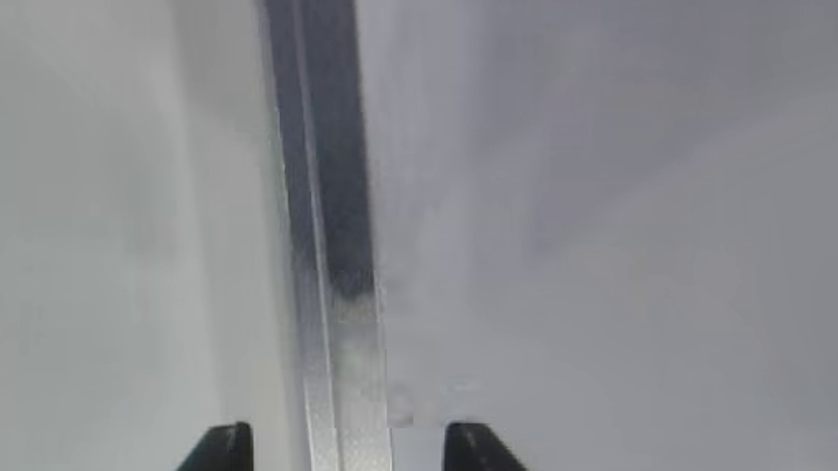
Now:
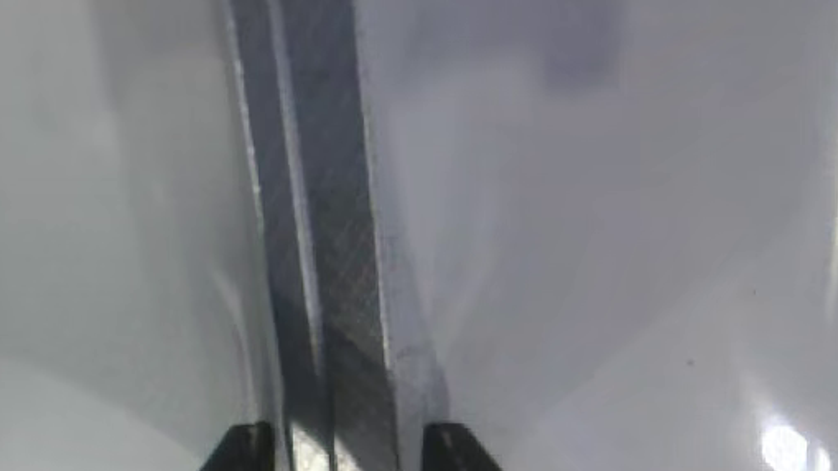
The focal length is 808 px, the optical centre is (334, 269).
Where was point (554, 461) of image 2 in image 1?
[498, 376]
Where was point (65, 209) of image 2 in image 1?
[130, 155]
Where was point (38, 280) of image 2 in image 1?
[107, 208]
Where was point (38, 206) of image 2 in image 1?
[111, 151]
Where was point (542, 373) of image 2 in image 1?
[487, 299]
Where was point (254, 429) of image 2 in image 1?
on the gripper
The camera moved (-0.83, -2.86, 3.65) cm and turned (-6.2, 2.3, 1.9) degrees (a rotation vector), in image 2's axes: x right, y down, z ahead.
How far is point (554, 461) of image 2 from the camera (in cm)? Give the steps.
In image 1: (498, 376)
Lens distortion: small
Corrected for the turn = (498, 376) rotated by (6.2, -2.3, -1.9) degrees = (465, 283)
Parallax in y = 283 - 461 = -178 px
Pixels from centre = 283 - 269 = 14 px
Depth = (focal length * move down - pixels from centre * move ahead) / parallax = (808 * (-2.86) - 14 * 3.65) / (-178) = (-2310.88 - 51.1) / (-178) = -2361.98 / (-178) = 13.3 cm
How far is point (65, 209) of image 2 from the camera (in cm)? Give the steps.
In image 1: (130, 155)
Lens distortion: small
Corrected for the turn = (130, 155) rotated by (6.2, -2.3, -1.9) degrees = (85, 70)
Parallax in y = 70 - 209 = -139 px
Pixels from centre = 70 - 269 = -199 px
Depth = (focal length * move down - pixels from centre * move ahead) / parallax = (808 * (-2.86) - (-199) * 3.65) / (-139) = (-2310.88 - (-726.35)) / (-139) = -1584.53 / (-139) = 11.4 cm
